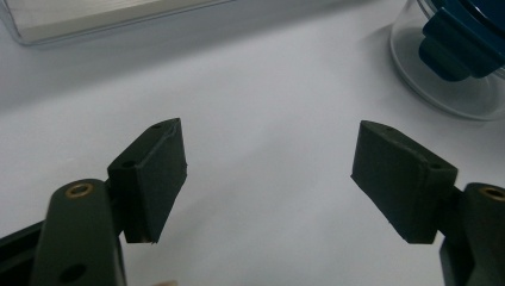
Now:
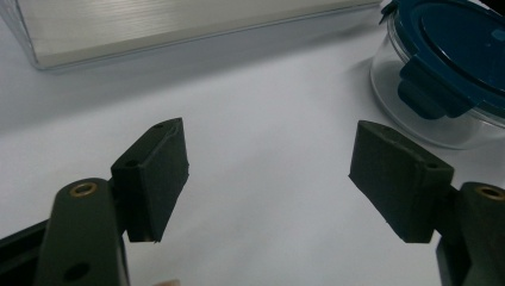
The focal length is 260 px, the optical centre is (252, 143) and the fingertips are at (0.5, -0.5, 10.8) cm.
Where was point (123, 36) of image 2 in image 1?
[114, 5]
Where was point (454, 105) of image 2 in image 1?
[481, 63]
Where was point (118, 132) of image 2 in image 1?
[115, 112]
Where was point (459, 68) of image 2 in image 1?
[491, 24]
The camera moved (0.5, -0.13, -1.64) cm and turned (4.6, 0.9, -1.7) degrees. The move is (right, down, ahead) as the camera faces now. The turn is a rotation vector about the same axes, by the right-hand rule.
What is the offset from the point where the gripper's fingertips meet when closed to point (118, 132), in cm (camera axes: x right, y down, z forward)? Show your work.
Same point in image 1: (115, 112)
Lens distortion: small
Corrected for the turn = (115, 112) rotated by (-4.6, -0.9, 1.7) degrees = (111, 129)
Shift in x = 111 − 118 = -7 px, too small to triangulate
Depth ≈ 17.5 cm
Right of the camera = (x − centre x) × depth ÷ focal length = (118 − 252) × 17.5 ÷ 260 = -9.0 cm
Down from the camera = (y − centre y) × depth ÷ focal length = (132 − 143) × 17.5 ÷ 260 = -0.7 cm
Offset = (right, down, depth) − fingertips = (-9.0, -0.7, 17.5) − (0.5, -0.5, 10.8) = (-9.5, -0.2, 6.7) cm
Is that point where the fingertips would close? no
